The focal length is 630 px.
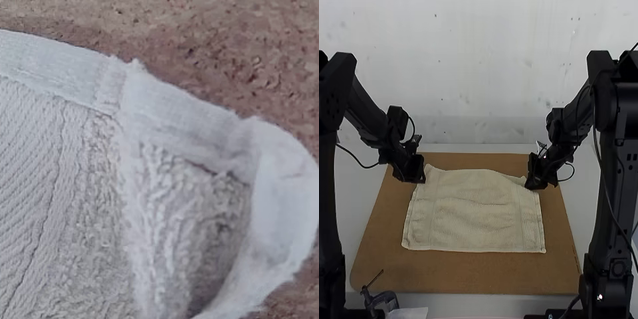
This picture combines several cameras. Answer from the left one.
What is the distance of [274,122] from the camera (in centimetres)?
10.1

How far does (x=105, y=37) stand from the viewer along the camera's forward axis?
114 mm

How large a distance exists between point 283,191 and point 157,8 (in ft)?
0.130

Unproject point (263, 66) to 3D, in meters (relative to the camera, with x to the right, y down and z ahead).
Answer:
(0.017, -0.015, 0.100)

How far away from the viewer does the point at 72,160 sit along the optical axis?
110mm

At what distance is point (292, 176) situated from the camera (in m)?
0.094

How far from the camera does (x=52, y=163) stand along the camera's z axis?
0.366 feet

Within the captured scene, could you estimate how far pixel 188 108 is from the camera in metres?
0.100

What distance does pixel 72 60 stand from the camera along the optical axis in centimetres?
11.2

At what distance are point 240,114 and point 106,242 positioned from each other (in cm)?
3.1

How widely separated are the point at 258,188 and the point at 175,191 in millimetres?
13

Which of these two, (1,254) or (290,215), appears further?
(1,254)

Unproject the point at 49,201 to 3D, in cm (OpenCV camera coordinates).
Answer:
(-2.0, 0.8, 11.2)

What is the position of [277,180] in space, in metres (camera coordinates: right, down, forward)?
(0.018, 0.003, 0.094)

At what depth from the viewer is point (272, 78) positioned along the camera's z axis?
0.100 m

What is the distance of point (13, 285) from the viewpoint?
11.7 centimetres

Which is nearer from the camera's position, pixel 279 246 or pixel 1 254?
pixel 279 246

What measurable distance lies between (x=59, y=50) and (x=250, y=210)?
4.7cm
